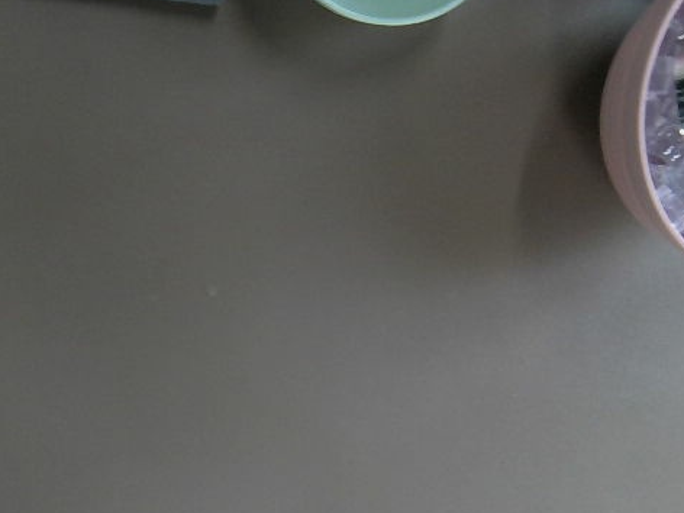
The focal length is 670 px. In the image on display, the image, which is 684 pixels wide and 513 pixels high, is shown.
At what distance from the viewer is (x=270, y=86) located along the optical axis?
0.408 meters

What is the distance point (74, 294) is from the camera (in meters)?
0.400

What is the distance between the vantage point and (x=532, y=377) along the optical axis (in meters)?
0.476

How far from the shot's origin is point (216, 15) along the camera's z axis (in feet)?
1.295

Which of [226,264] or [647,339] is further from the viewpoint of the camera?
[647,339]

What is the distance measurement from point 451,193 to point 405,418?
0.156 meters

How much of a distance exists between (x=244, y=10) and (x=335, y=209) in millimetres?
130

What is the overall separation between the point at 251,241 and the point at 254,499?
0.174m

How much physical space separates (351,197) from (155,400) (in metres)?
0.179

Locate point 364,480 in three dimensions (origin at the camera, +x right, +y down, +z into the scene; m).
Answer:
(0.016, 0.155, 0.460)

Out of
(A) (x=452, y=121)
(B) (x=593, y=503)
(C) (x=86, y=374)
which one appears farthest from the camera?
(B) (x=593, y=503)

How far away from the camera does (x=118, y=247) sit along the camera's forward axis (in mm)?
402

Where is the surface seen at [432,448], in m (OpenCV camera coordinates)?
(0.063, 0.135, 0.467)

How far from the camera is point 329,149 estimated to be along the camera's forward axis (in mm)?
421

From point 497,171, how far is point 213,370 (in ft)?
0.743

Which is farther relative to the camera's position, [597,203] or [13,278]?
[597,203]

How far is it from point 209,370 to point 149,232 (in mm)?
95

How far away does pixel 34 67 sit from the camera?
378 mm

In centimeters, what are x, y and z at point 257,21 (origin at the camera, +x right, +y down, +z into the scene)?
(-5.0, -14.0, 40.1)

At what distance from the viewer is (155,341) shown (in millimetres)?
415

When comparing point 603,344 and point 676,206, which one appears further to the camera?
point 603,344

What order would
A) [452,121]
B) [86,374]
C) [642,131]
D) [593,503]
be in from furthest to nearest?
[593,503] > [452,121] > [86,374] > [642,131]

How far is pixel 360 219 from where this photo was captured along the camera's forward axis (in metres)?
0.432
